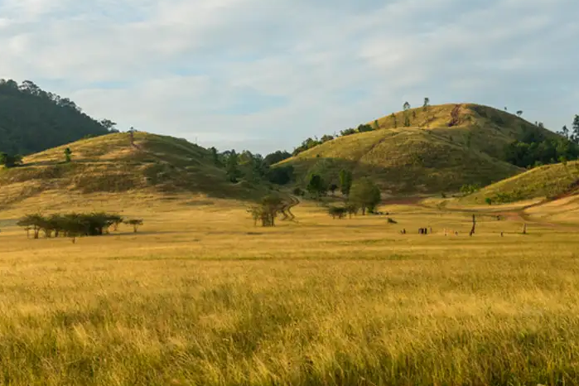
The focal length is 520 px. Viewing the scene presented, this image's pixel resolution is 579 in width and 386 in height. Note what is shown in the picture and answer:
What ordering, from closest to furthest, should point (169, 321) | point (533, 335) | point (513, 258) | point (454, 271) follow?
point (533, 335)
point (169, 321)
point (454, 271)
point (513, 258)

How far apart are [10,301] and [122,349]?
692cm

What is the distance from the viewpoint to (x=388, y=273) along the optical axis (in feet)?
62.9

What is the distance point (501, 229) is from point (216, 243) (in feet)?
136

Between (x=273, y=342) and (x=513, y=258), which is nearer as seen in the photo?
(x=273, y=342)

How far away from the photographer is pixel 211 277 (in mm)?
19039

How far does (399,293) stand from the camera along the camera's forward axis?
12687 mm

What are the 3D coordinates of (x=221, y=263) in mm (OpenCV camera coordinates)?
(-3789, 4042, 28934)

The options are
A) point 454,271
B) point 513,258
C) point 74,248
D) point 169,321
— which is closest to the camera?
point 169,321

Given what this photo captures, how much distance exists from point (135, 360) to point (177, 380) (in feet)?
4.10

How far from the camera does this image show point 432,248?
135ft

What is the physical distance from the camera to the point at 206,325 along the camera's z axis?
8.44 m

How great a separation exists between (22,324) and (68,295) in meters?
4.86

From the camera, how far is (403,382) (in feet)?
17.0

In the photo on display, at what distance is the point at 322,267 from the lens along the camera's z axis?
78.5ft

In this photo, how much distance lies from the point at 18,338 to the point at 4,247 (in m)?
58.6

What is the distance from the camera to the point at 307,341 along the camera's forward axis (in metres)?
7.13

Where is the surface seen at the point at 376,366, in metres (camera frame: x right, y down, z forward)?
(0.94, 1.90, 5.57)

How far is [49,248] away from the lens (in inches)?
2061

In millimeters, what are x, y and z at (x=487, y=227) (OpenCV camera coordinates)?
(29636, 5452, 78522)

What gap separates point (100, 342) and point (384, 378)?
407cm

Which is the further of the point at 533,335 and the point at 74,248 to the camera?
the point at 74,248

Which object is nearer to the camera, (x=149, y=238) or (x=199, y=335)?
(x=199, y=335)
